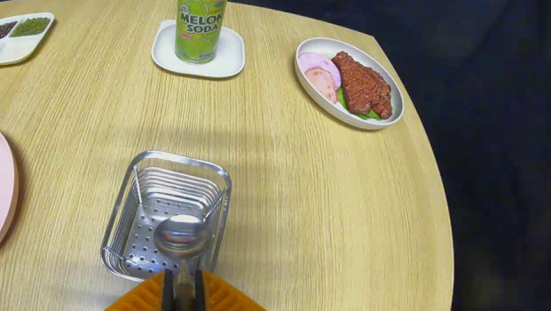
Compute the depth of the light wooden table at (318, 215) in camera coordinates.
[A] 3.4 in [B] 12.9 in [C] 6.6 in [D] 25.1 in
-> [B]
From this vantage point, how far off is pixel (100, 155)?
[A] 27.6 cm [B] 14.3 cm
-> [A]
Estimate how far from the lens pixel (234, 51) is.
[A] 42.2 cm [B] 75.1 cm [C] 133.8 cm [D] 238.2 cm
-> [A]
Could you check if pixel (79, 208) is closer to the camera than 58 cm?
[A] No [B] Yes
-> [B]
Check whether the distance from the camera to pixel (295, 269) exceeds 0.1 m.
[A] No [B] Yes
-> [B]
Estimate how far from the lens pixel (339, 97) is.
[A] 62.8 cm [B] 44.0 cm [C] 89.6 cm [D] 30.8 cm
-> [B]
